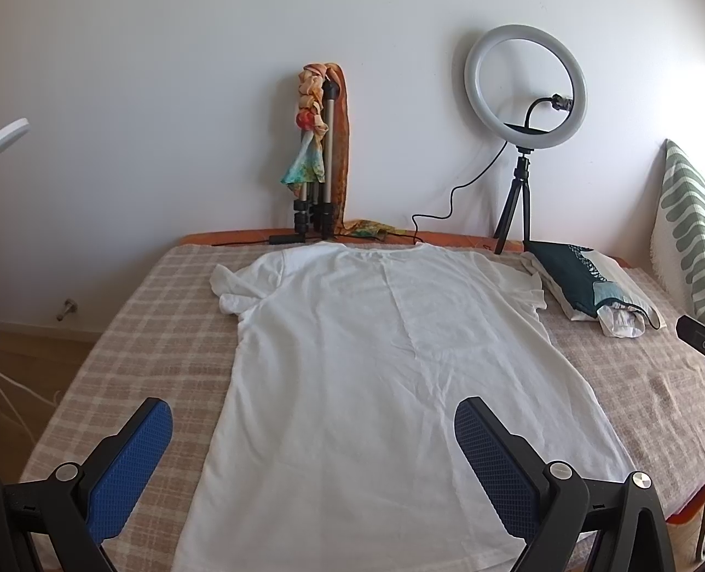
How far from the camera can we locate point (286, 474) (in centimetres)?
23.8

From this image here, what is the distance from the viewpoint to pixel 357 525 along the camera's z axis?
20.6 cm

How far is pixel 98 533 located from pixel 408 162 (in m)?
0.687

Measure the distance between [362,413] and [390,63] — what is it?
23.08 inches

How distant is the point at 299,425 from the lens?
28.0cm

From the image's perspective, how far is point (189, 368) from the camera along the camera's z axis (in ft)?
1.102

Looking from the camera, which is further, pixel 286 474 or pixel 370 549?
pixel 286 474

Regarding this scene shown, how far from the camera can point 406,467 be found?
250 mm

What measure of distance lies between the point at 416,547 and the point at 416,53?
71.3 cm

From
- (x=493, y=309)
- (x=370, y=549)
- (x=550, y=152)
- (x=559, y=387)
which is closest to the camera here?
(x=370, y=549)

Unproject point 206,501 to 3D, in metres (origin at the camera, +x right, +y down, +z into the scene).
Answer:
(-0.111, 0.170, 0.206)

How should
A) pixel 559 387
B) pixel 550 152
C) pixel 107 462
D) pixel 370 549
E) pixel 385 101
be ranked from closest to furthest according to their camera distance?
pixel 107 462
pixel 370 549
pixel 559 387
pixel 385 101
pixel 550 152

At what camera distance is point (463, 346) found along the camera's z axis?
1.271ft

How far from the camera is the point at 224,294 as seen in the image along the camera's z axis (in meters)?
0.434

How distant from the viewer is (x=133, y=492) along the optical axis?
63mm

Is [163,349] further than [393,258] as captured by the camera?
No

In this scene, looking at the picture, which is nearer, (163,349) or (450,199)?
(163,349)

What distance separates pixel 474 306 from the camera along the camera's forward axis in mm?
464

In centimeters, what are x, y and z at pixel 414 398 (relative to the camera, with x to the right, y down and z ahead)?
(6.3, 11.0, 31.6)

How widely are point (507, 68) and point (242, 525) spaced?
0.815 m

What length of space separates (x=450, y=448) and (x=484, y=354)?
144mm

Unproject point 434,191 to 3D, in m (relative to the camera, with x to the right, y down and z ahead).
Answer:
(0.173, -0.197, 0.672)

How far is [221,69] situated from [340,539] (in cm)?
71.0
